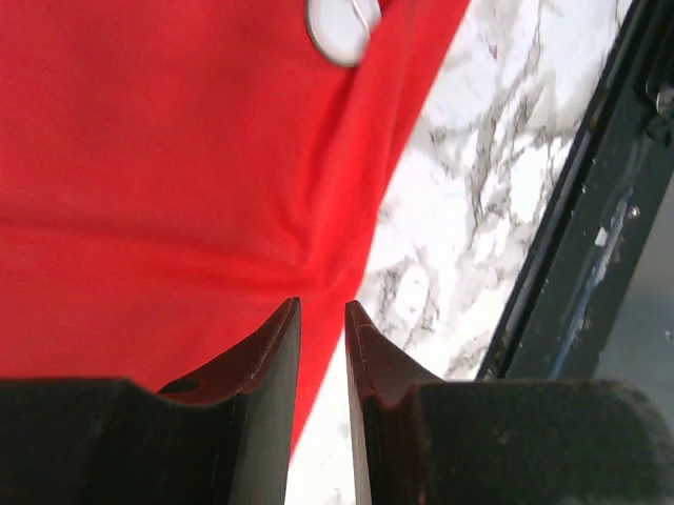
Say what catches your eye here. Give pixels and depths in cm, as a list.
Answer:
- brooch [341,26]: 20.0 cm

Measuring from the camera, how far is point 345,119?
0.679 feet

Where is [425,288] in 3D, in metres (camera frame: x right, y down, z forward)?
(0.056, 0.020, 0.269)

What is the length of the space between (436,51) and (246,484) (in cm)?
23.7

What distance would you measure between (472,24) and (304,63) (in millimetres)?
120

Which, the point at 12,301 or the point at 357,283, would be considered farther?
the point at 357,283

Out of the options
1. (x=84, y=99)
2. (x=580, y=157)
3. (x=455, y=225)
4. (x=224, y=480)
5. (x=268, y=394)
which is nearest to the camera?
(x=224, y=480)

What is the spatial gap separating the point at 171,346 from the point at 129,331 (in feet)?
0.065

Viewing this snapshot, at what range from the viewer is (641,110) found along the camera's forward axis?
13.91 inches

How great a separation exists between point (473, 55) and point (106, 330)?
0.252 metres

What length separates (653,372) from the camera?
461mm

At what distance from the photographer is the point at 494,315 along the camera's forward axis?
1.012ft

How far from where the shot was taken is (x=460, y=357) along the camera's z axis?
298 mm

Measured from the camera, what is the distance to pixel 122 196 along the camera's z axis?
164 millimetres

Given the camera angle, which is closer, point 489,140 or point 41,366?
point 41,366

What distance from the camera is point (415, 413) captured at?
0.118ft

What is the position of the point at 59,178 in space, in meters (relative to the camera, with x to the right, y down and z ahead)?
(-0.102, -0.029, 0.149)

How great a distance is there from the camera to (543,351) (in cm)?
35.0
